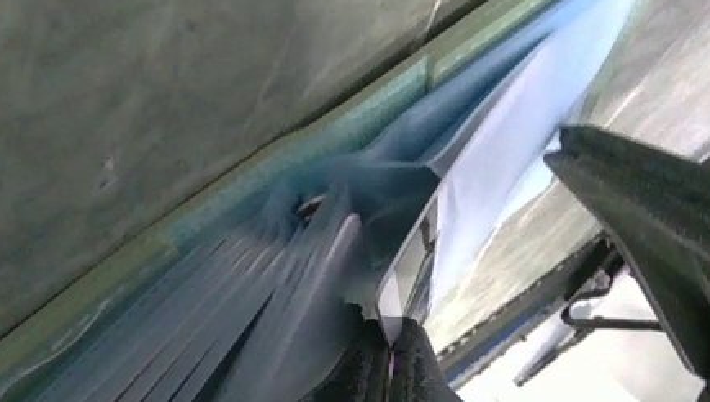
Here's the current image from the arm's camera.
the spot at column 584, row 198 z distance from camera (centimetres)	15.7
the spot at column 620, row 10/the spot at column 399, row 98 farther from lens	spot at column 620, row 10
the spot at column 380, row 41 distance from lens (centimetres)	9.9
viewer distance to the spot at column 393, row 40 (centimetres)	10.2
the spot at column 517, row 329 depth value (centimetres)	42.8
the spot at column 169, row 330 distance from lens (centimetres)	9.9
